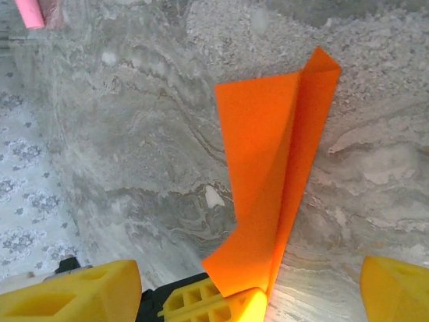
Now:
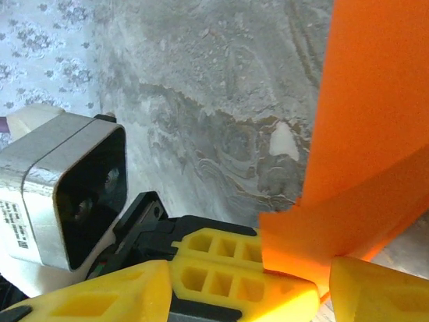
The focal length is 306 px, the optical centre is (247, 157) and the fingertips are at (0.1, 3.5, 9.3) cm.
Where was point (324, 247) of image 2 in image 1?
[251, 259]
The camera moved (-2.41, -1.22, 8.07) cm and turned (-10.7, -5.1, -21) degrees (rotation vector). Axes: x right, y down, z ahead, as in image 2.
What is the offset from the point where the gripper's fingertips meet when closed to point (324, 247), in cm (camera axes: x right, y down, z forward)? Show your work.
Same point in image 1: (251, 259)
Lens distortion: small
With the camera's turn undone = (251, 259) rotated by (10.7, 5.1, 21) degrees = (252, 200)
Shift in x = 252 - 324 = -72 px
Pixels from centre = 252 - 247 = 5 px
Depth = (focal length · move right - pixels from centre · move ahead) / shift = (306 · (-2.41) - 5 · 8.07) / (-72) = (-737.46 - 40.35) / (-72) = -777.81 / (-72) = 10.8 cm
Right of the camera = (x - centre x) · depth / focal length = (324 - 247) · 10.8 / 306 = 2.7 cm
Down from the camera = (y - centre y) · depth / focal length = (247 - 157) · 10.8 / 306 = 3.2 cm
From the fingertips = (right, down, depth) - fingertips = (2.7, 3.2, 10.8) - (0.1, 3.5, 9.3) = (2.6, -0.3, 1.5) cm
Would the fingertips close on that exact spot? maybe
